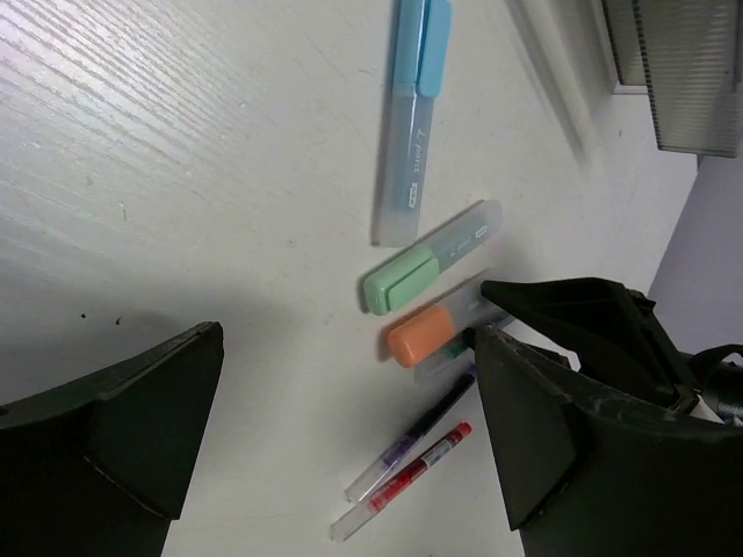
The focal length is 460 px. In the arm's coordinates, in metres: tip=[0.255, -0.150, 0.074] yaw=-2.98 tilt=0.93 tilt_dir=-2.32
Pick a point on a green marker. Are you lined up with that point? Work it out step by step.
Green marker: at (390, 287)
Spot straight below the gripper: (242, 286)
Gap right in the image ≈ 0.076 m
Gap up in the image ≈ -0.017 m
Image right, in the arm's axes = (cos(yaw), sin(yaw)) = (cos(-2.98), sin(-2.98)) = (-0.987, -0.161)
Image up, in the arm's axes = (-sin(yaw), cos(yaw)) = (0.161, -0.987)
Move = gap right × image right + gap up × image up = 0.076 × (-0.987, -0.161) + (-0.017) × (0.161, -0.987) = (-0.078, 0.005) m
Target = tip + move = (0.255, -0.150) + (-0.078, 0.005) = (0.177, -0.145) m
Length of the move = √((-0.078)² + 0.005²) = 0.078 m
Lined up (within 0.02 m)? 0.078 ≥ 0.02, so no
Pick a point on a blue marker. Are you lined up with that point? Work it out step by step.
Blue marker: at (424, 23)
Spot straight below the gripper: (242, 286)
Gap right in the image ≈ 0.090 m
Gap up in the image ≈ 0.104 m
Image right, in the arm's axes = (cos(yaw), sin(yaw)) = (cos(-2.98), sin(-2.98)) = (-0.987, -0.161)
Image up, in the arm's axes = (-sin(yaw), cos(yaw)) = (0.161, -0.987)
Move = gap right × image right + gap up × image up = 0.090 × (-0.987, -0.161) + 0.104 × (0.161, -0.987) = (-0.072, -0.117) m
Target = tip + move = (0.255, -0.150) + (-0.072, -0.117) = (0.183, -0.267) m
Length of the move = √((-0.072)² + (-0.117)²) = 0.137 m
Lined up (within 0.02 m)? 0.137 ≥ 0.02, so no
